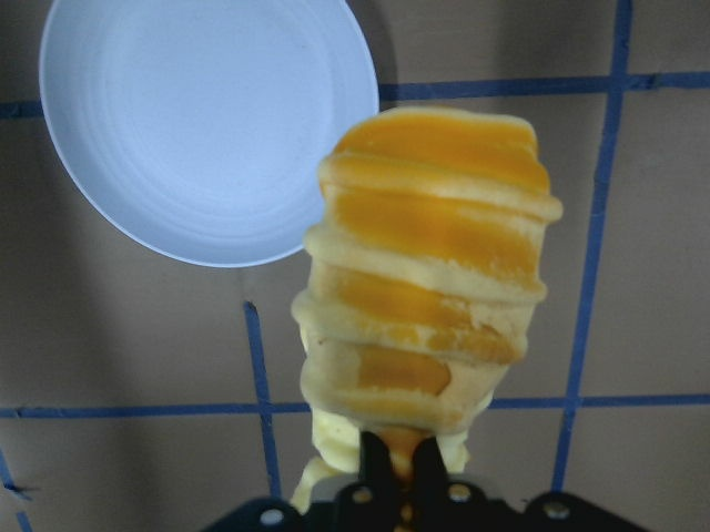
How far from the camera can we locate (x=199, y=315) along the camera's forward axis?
38.8 cm

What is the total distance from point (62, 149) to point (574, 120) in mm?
320

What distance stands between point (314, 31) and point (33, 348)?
1.051 ft

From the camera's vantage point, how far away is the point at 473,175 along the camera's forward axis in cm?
13.5

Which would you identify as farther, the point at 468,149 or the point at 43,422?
the point at 43,422

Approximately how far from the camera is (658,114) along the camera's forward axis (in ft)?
1.068

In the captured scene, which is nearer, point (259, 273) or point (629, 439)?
point (259, 273)

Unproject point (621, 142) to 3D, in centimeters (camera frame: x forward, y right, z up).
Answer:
(33.3, 17.1, 8.0)

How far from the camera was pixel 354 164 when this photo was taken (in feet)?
0.463

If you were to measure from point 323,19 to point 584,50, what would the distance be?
0.519ft

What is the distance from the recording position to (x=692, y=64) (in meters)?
0.314

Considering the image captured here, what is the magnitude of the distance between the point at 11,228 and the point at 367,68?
275 mm

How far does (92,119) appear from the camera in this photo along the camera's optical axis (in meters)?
0.325

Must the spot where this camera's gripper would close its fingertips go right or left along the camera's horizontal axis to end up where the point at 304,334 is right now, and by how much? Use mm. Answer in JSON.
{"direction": "left", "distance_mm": 27}

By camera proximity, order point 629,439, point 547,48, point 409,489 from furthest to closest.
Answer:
point 629,439 → point 547,48 → point 409,489

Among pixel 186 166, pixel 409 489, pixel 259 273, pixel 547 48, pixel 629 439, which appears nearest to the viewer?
pixel 409 489

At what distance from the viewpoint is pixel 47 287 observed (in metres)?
0.382

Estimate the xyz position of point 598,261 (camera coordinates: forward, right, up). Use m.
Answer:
(0.365, 0.170, 0.004)

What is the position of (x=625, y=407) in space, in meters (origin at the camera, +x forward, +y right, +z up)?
(0.412, 0.214, -0.113)

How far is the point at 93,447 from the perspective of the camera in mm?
439

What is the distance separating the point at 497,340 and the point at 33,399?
424 millimetres

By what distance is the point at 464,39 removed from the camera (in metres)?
0.311

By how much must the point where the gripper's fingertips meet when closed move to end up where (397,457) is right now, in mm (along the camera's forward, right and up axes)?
(-26, -1, 8)

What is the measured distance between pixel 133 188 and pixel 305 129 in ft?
0.398

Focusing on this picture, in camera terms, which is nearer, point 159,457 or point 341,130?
point 341,130

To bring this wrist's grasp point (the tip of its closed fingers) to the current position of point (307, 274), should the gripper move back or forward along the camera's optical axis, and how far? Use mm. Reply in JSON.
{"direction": "forward", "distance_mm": 214}

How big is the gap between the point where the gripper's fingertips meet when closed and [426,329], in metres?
0.050
